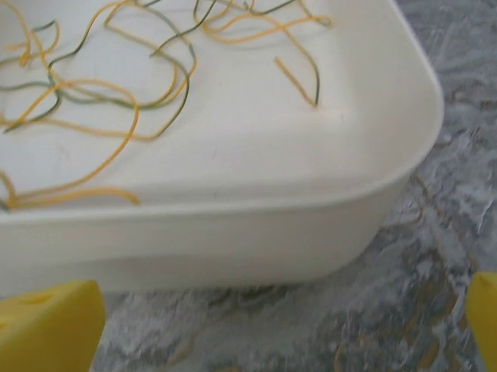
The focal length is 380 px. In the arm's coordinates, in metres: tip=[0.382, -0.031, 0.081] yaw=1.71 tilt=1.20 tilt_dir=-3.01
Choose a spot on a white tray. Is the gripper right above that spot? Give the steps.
White tray: pixel (263, 188)
Where the gripper would land: (284, 364)
Gap right in the image ≈ -0.009 m
Gap up in the image ≈ 0.079 m
Image right, in the arm's axes = (cos(yaw), sin(yaw)) = (cos(1.71), sin(1.71)) = (-0.139, 0.990)
Image up, in the arm's axes = (-sin(yaw), cos(yaw)) = (-0.990, -0.139)
Move = gap right × image right + gap up × image up = -0.009 × (-0.139, 0.990) + 0.079 × (-0.990, -0.139) = (-0.077, -0.020) m
New position = tip + move = (0.382, -0.031) + (-0.077, -0.020) = (0.305, -0.051) m
Length of the move = √((-0.077)² + (-0.020)²) = 0.080 m
Lined up (within 0.02 m)? 0.080 ≥ 0.02, so no
